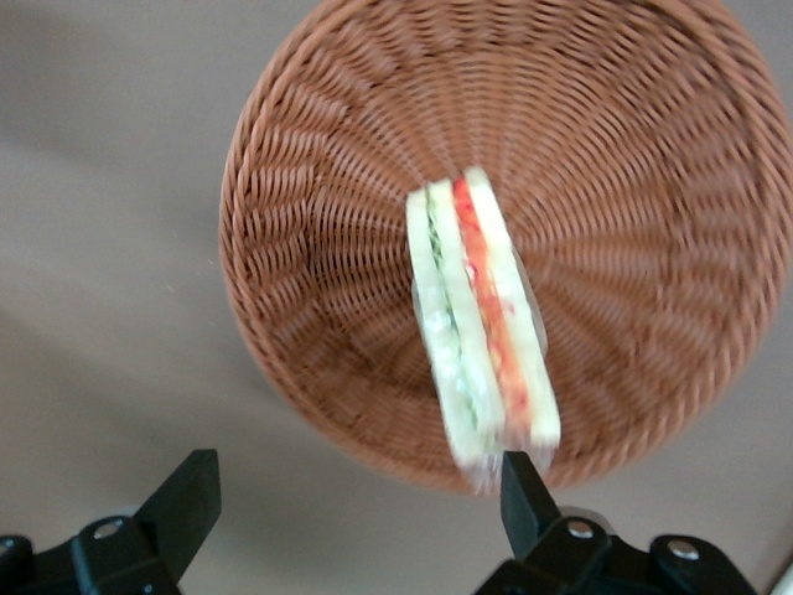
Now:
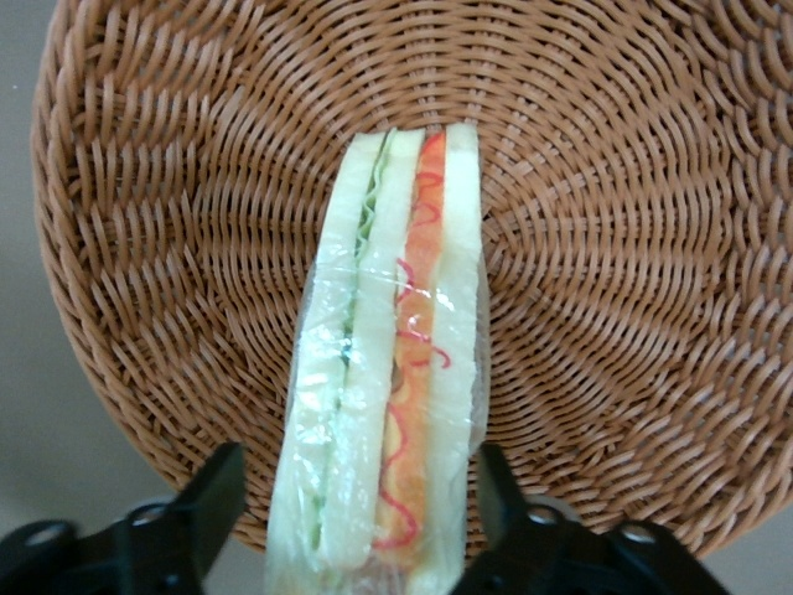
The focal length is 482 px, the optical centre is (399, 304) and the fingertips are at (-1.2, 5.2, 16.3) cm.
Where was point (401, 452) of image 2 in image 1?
[506, 367]
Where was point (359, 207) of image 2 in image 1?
[428, 238]
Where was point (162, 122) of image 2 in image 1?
[284, 225]
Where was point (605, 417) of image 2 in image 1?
[628, 324]
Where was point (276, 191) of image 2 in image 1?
[364, 245]
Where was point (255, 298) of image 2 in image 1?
[368, 319]
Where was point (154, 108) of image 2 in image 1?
[279, 218]
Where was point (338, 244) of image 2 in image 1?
[424, 264]
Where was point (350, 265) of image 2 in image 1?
[436, 273]
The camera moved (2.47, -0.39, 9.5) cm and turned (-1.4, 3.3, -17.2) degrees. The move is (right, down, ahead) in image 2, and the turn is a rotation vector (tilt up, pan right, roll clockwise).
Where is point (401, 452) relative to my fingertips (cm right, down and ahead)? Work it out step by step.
Match in image 1: (506, 367)
Lens distortion: small
Without the rotation = (506, 367) rotated by (1.4, -3.3, 17.2) degrees = (456, 379)
Shift in y = 379 - 452 = -73 px
Pixels from centre = 379 - 304 = 75 px
Depth = (focal length * move down - pixels from centre * move ahead) / shift = (482 * (-0.39) - 75 * 9.5) / (-73) = (-187.98 - 712.5) / (-73) = -900.48 / (-73) = 12.3 cm
Right of the camera = (x - centre x) * depth / focal length = (401 - 399) * 12.3 / 482 = 0.1 cm
Down from the camera = (y - centre y) * depth / focal length = (452 - 304) * 12.3 / 482 = 3.8 cm
Offset = (right, down, depth) - fingertips = (0.1, 3.8, 12.3) - (-1.2, 5.2, 16.3) = (1.3, -1.4, -4.0) cm
Is that point where the fingertips would close? no
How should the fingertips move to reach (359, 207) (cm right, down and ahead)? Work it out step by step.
Match in image 1: (428, 238)
Lens distortion: small
Without the rotation = (428, 238) rotated by (1.4, -3.3, 17.2) degrees = (421, 234)
Shift in x = 421 - 359 = 62 px
Pixels from centre = 421 - 399 = 22 px
Depth = (focal length * move right - pixels from centre * move ahead) / shift = (482 * 2.47 - 22 * 9.5) / 62 = (1190.54 - 209) / 62 = 981.54 / 62 = 15.8 cm
Right of the camera = (x - centre x) * depth / focal length = (359 - 399) * 15.8 / 482 = -1.3 cm
Down from the camera = (y - centre y) * depth / focal length = (207 - 304) * 15.8 / 482 = -3.2 cm
Offset = (right, down, depth) - fingertips = (-1.3, -3.2, 15.8) - (-1.2, 5.2, 16.3) = (-0.1, -8.4, -0.5) cm
Is that point where the fingertips would close? no
